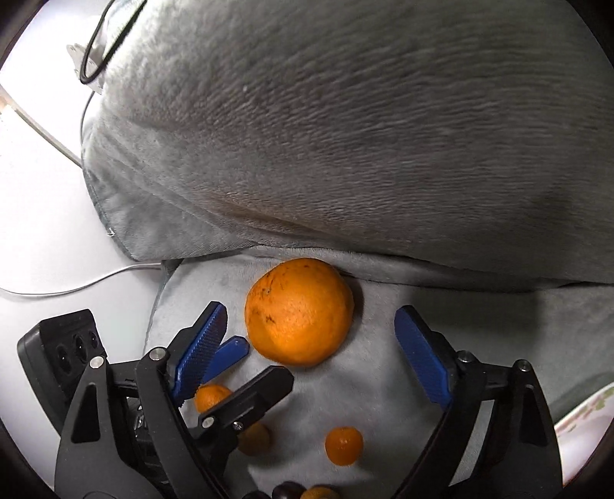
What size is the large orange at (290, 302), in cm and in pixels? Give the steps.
Actual span: about 6.4 cm
Edges: (266, 272), (332, 355)
Span in the image = sqrt((332 - 266)^2 + (355 - 272)^2) = 106 px
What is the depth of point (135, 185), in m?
0.176
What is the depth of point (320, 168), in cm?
6.7
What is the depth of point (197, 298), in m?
0.243
